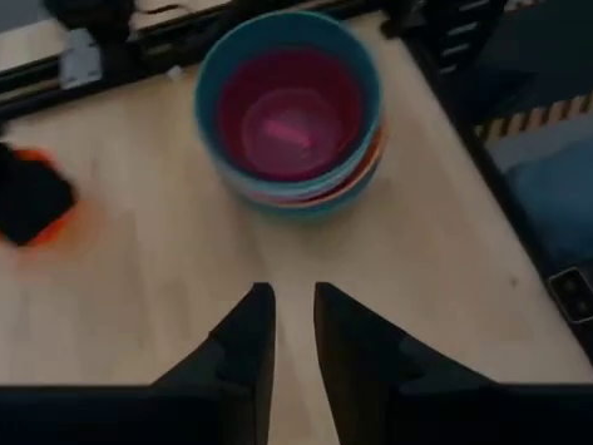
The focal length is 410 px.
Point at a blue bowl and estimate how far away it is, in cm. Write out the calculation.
Pixel: (278, 30)
Edge pixels: (194, 105), (380, 105)
Size in the image = 380 - 194 = 186 px
Physical size ≈ 15.6 cm
Depth = focal length × physical size / size in the image = 410 × 15.6 / 186 = 34.4 cm
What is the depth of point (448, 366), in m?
0.063
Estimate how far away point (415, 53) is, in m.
0.514
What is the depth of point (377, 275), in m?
0.408
